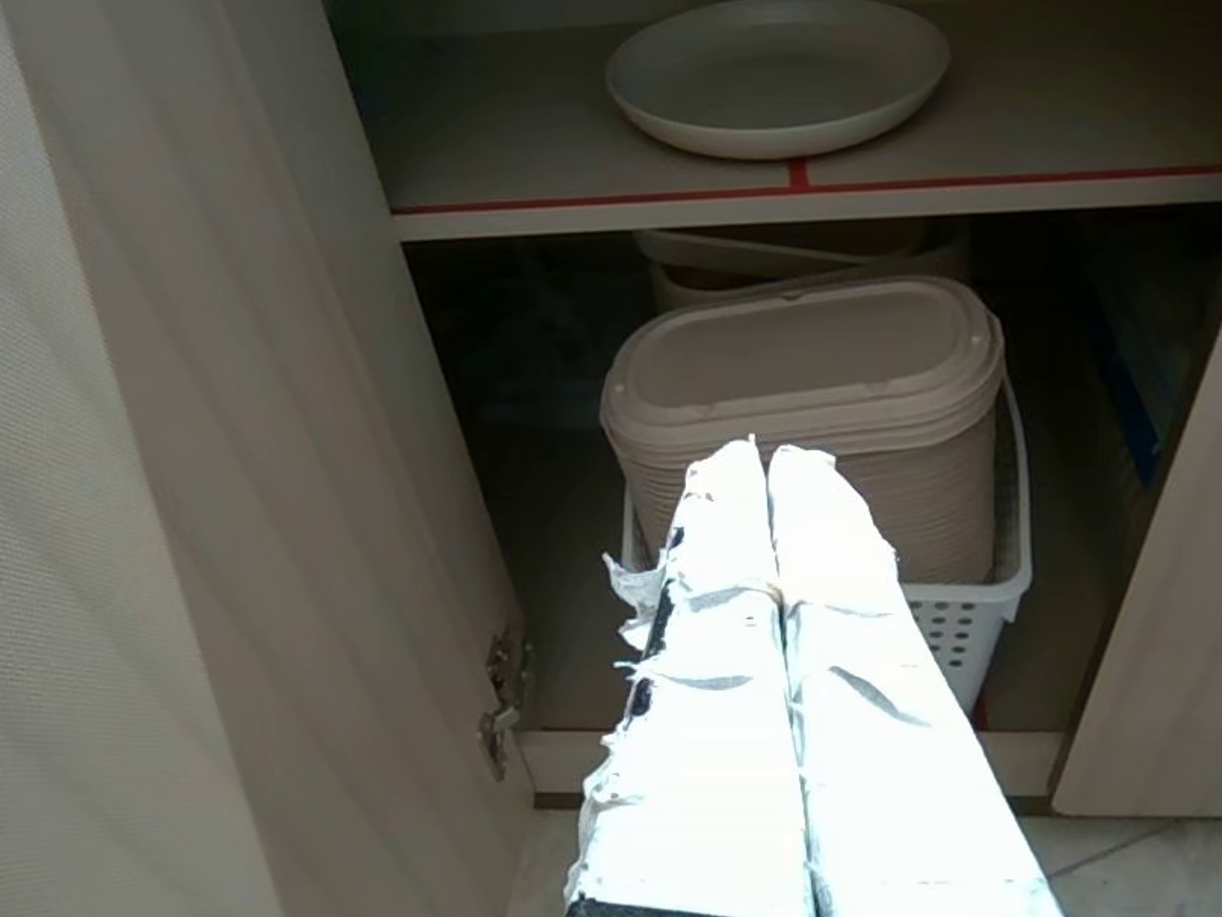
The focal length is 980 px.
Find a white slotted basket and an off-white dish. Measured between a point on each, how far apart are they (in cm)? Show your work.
White slotted basket: at (959, 614), depth ≈ 61.7 cm
Off-white dish: at (772, 77), depth ≈ 59.9 cm
Offset across the image ≈ 35.1 cm
Depth offset = 61.7 - 59.9 = 1.8 cm
Total distance = √(offset across the image² + depth offset²) = √(35.1² + 1.8²) = 35.1 cm
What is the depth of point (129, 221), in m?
0.325
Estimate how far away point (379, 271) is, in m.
0.510
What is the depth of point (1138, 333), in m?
0.723
